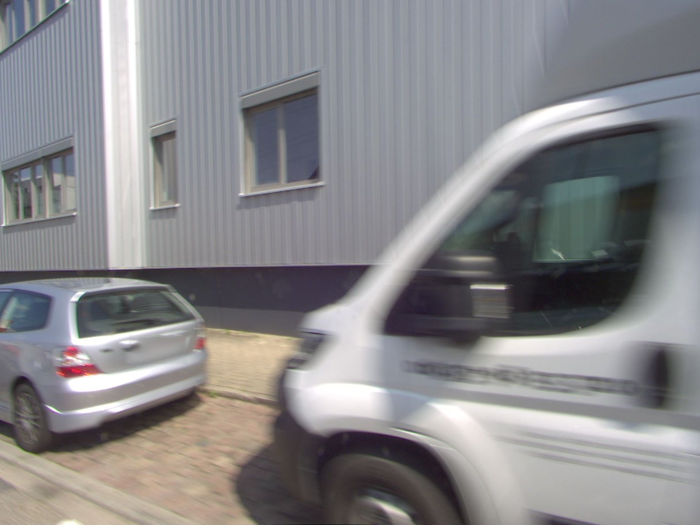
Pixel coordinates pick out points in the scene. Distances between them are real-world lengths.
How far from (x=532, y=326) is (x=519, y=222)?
200 centimetres

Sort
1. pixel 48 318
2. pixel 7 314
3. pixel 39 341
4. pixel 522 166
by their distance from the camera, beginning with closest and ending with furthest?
pixel 522 166
pixel 39 341
pixel 7 314
pixel 48 318

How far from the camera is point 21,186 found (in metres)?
11.9

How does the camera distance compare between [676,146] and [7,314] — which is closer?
[676,146]

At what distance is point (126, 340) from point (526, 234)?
3376 millimetres

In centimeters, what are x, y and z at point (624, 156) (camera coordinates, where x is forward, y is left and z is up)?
(153, -93, 34)

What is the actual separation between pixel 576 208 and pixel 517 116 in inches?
20.0

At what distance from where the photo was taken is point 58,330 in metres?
3.45

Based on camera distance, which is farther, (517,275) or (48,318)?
(48,318)

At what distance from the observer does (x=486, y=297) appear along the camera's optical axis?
160cm

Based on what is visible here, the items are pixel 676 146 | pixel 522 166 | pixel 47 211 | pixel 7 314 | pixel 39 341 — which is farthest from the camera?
pixel 47 211

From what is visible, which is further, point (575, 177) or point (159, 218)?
point (159, 218)

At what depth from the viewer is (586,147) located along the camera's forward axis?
156 cm

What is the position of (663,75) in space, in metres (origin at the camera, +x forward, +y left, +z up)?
(1.53, -1.06, 0.61)

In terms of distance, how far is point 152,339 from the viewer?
3.83m

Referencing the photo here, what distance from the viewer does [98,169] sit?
9.45m

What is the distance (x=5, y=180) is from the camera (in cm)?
1236

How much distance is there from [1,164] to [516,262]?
15.7 meters

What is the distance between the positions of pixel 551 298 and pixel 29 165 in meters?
13.7

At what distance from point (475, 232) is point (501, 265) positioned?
200 millimetres

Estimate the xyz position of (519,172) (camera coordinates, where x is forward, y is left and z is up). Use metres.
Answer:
(1.68, -0.64, 0.33)

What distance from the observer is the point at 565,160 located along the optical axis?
5.37 ft

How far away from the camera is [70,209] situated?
10428mm
